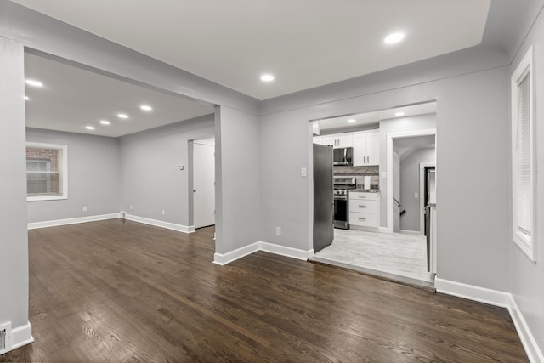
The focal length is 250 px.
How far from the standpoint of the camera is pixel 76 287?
2859mm

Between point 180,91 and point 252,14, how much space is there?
1.45 metres

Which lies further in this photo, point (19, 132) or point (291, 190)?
point (291, 190)

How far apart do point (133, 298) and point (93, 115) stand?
4013 mm

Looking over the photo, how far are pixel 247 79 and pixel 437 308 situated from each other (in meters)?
3.25

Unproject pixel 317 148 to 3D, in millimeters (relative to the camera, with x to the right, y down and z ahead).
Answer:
(766, -558, 4164)

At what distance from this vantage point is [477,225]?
2.50 metres

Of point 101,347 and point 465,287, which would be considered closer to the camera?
point 101,347

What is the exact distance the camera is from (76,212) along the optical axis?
22.6 ft

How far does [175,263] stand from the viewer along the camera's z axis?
3631 mm

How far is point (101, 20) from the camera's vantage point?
196cm

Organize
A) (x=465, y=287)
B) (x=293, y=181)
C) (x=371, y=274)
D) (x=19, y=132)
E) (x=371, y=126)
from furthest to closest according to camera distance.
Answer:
(x=371, y=126) > (x=293, y=181) > (x=371, y=274) > (x=465, y=287) > (x=19, y=132)

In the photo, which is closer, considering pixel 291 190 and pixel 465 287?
pixel 465 287

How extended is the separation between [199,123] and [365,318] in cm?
469

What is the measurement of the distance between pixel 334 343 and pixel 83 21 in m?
3.19

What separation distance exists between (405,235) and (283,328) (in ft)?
14.0

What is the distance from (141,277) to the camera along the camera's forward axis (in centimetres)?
313

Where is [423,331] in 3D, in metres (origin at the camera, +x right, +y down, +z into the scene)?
(1.24, 1.22, 2.02)

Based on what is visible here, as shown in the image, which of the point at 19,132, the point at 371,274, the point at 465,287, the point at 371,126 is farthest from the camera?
the point at 371,126

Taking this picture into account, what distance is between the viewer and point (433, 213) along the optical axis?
3.03 meters

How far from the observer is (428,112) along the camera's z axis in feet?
16.2

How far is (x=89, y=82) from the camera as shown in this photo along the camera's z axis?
3.21 meters

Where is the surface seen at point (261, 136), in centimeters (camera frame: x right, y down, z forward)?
(-18, -77, 422)
